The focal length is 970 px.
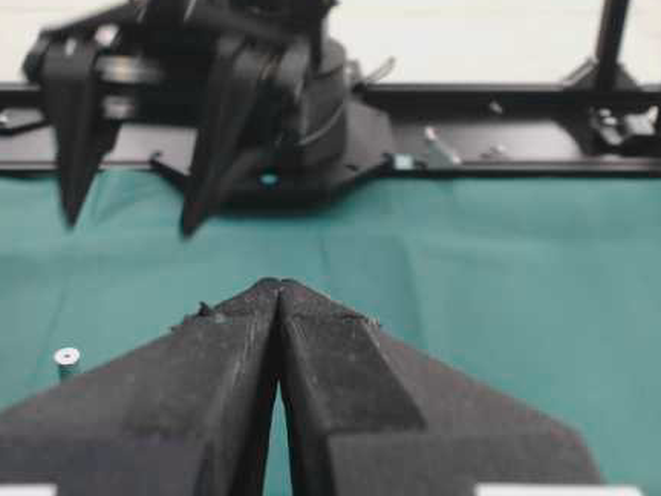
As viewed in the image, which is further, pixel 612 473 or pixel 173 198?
pixel 173 198

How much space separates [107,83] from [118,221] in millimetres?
250

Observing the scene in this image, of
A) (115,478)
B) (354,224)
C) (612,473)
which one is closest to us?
(115,478)

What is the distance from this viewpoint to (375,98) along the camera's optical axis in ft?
2.689

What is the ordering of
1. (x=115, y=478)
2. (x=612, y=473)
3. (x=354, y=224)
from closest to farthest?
1. (x=115, y=478)
2. (x=612, y=473)
3. (x=354, y=224)

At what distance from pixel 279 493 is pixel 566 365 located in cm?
18.6

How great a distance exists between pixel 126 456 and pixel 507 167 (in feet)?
2.214

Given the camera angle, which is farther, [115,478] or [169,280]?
[169,280]

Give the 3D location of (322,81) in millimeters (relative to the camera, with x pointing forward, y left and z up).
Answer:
(652, 6, 111)

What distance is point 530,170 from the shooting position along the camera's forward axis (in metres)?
0.715

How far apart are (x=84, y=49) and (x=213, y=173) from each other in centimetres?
7.2

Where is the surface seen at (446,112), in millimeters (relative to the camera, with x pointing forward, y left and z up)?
(812, -95, 111)

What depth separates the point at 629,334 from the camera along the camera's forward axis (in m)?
0.567

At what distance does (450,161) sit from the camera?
715 millimetres

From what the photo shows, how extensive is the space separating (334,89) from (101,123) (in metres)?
0.301

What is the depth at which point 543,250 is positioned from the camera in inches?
24.86

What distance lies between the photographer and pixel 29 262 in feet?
1.880

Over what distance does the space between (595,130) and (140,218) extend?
1.283ft

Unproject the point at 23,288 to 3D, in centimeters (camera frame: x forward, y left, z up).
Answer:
(55.2, 17.7, -2.3)

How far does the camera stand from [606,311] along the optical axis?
58.1cm

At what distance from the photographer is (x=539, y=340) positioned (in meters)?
0.552

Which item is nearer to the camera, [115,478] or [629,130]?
[115,478]

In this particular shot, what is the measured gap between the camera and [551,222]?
2.163ft
